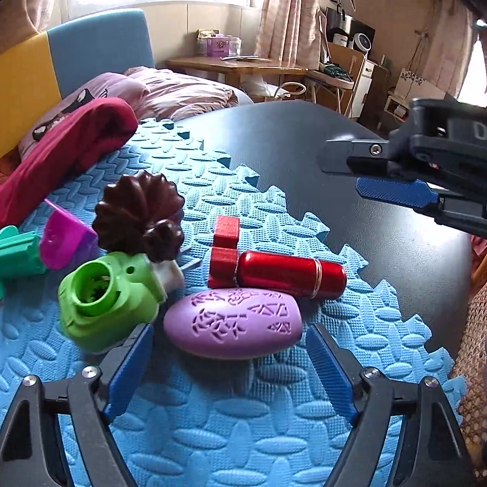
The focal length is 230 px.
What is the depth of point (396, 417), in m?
0.100
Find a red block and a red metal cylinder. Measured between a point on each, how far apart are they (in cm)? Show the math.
Red block: at (226, 245), depth ≈ 13.5 cm
Red metal cylinder: at (291, 274), depth ≈ 13.4 cm
Offset across the image ≈ 4.3 cm
Depth offset = 13.5 - 13.4 = 0.1 cm
Distance = sqrt(offset across the image^2 + depth offset^2) = sqrt(4.3^2 + 0.1^2) = 4.3 cm
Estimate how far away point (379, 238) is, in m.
0.191
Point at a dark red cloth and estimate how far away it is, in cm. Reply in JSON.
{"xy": [44, 176], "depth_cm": 17.3}
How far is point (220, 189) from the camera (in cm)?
20.8
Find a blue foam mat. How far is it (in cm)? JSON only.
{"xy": [216, 423], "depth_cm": 10.4}
